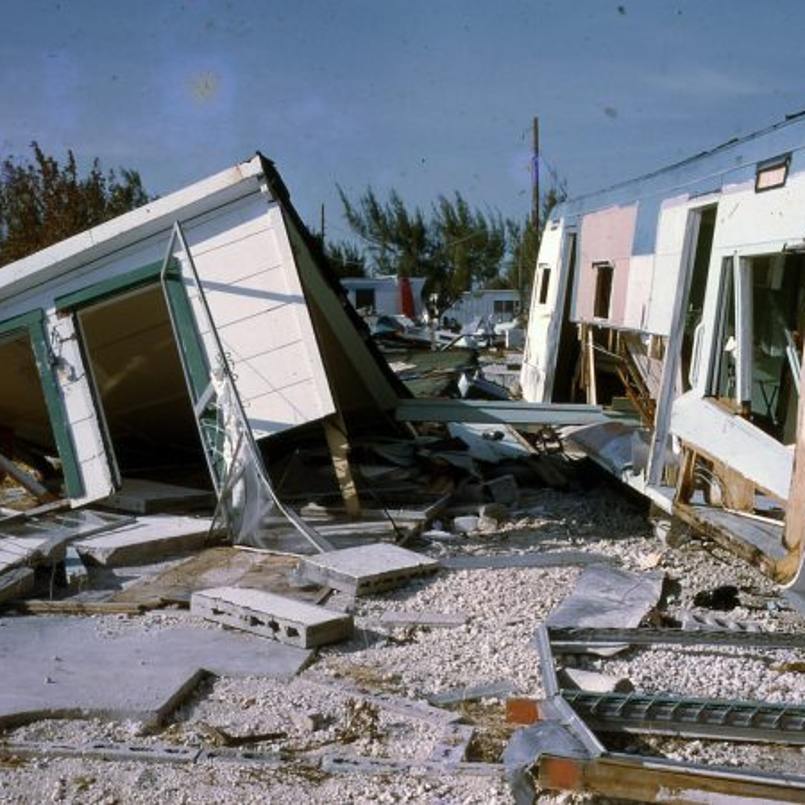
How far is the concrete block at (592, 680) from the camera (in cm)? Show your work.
Endpoints: (559, 677), (633, 688)
True size ≈ 33.6 cm
Size in the image = √((633 - 559)² + (688 - 677)²) = 75 px
Focal length ≈ 1060 px
Depth = focal length · true size / size in the image = 1060 · 33.6 / 75 = 474.9 cm
